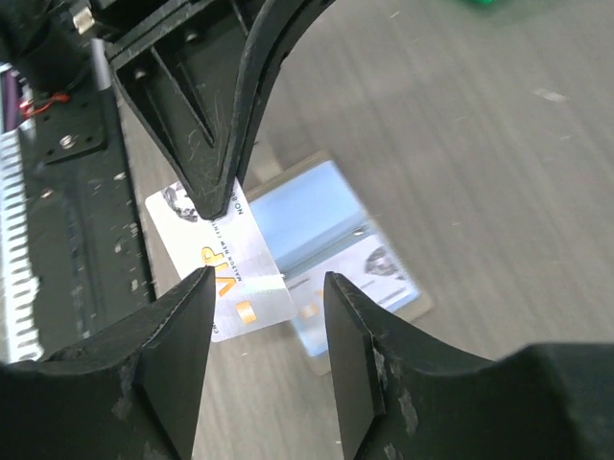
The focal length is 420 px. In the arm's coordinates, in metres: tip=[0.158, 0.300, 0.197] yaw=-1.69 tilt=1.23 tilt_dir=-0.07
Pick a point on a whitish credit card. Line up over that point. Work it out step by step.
Whitish credit card: pixel (222, 243)
Where the gripper would land: (284, 306)
Offset right in the picture ≈ -0.030 m
Offset up in the picture ≈ 0.030 m
Picture right, in the arm's axes = (cos(yaw), sin(yaw)) = (cos(-1.69), sin(-1.69)) = (-0.119, -0.993)
Picture up, in the arm's axes = (-sin(yaw), cos(yaw)) = (0.993, -0.119)
Move = offset right × picture right + offset up × picture up = -0.030 × (-0.119, -0.993) + 0.030 × (0.993, -0.119) = (0.033, 0.026) m
Target = tip + move = (0.158, 0.300) + (0.033, 0.026) = (0.191, 0.326) m
Length of the move = √(0.033² + 0.026²) = 0.042 m
Lined up before the move (within 0.02 m)? 0.042 ≥ 0.02, so no
